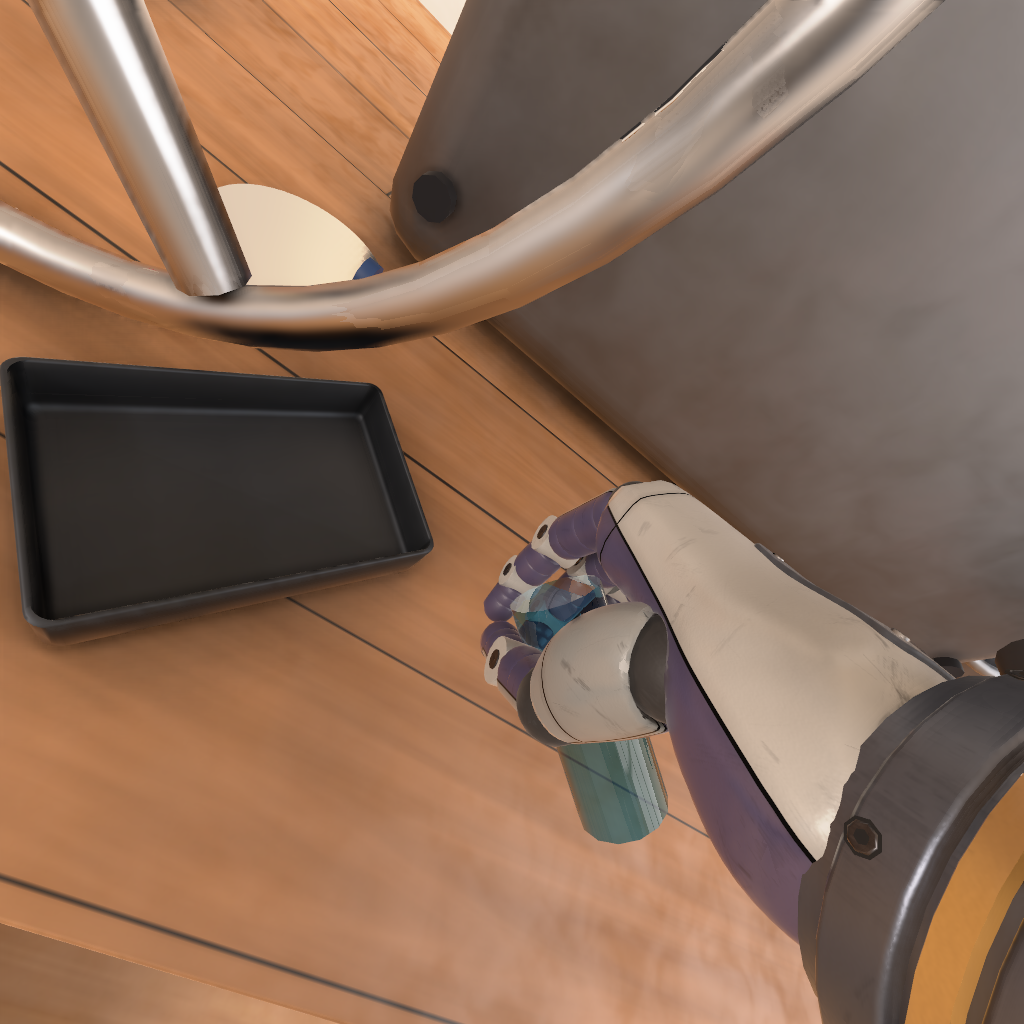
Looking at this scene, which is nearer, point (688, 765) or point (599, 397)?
point (688, 765)

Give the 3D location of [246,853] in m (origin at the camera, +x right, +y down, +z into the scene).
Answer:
(-0.112, 0.145, 0.196)

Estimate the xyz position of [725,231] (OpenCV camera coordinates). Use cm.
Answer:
(15.0, -19.8, 32.6)

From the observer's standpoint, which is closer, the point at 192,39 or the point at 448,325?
the point at 448,325

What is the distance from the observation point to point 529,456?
16.25 inches

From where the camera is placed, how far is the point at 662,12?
0.860 ft

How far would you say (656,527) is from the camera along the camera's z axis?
11.2cm

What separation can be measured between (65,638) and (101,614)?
23 mm

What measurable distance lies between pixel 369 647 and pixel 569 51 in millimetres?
378

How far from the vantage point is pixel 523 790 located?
0.910 ft

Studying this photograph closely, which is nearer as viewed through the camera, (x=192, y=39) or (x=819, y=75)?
(x=819, y=75)

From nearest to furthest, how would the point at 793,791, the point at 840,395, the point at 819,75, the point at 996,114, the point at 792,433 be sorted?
the point at 793,791
the point at 819,75
the point at 996,114
the point at 840,395
the point at 792,433

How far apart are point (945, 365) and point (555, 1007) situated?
0.485m

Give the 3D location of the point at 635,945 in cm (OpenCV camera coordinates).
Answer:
(7.4, 25.8, 27.6)

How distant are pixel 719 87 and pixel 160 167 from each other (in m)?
0.190

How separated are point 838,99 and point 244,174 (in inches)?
16.11

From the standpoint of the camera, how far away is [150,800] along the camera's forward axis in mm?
186

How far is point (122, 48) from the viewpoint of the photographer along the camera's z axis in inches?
5.90

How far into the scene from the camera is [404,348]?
0.381 metres

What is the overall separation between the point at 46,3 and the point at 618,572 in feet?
0.783

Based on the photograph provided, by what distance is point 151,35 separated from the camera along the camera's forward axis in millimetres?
157

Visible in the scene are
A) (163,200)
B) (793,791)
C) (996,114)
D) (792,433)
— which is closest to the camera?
(793,791)

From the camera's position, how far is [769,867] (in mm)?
63
